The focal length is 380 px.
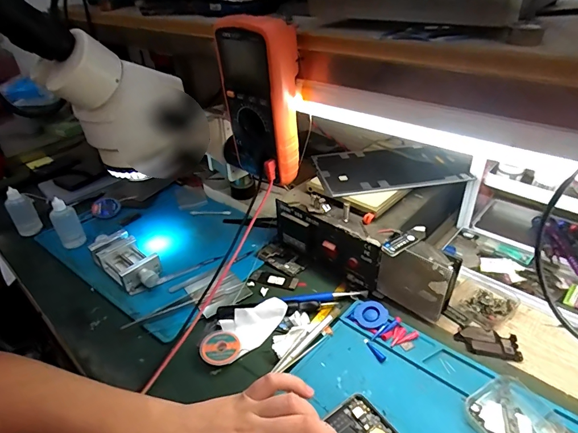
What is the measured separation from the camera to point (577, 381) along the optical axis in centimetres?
38.5

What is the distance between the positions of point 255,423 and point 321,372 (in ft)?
0.35

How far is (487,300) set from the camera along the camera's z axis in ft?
1.49

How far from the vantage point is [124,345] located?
1.427 ft

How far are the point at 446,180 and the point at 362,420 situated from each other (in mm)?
320

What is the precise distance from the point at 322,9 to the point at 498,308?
38.5cm

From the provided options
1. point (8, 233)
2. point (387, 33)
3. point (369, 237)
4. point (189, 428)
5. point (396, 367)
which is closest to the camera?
point (189, 428)

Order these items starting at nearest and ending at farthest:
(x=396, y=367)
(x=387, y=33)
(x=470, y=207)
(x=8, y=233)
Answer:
(x=387, y=33) < (x=396, y=367) < (x=470, y=207) < (x=8, y=233)

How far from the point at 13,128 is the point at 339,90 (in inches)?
34.65

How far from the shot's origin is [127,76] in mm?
410

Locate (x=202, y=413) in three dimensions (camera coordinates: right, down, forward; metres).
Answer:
(-0.076, 0.172, 0.330)

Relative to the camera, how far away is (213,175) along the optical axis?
73.1 cm

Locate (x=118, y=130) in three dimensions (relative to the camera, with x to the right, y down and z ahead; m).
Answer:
(-0.204, -0.102, 0.447)

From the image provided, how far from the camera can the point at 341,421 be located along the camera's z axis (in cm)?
35.5

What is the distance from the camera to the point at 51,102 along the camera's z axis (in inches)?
33.63

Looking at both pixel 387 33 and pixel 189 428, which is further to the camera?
pixel 387 33

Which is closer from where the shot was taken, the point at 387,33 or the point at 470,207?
the point at 387,33

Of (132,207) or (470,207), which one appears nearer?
(470,207)

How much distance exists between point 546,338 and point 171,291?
45.5 centimetres

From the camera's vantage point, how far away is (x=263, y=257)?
21.76 inches

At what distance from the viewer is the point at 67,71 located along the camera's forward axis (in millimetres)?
372

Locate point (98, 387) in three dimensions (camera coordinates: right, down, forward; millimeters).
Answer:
(-172, 154, 338)

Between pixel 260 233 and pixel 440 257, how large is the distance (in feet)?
0.90
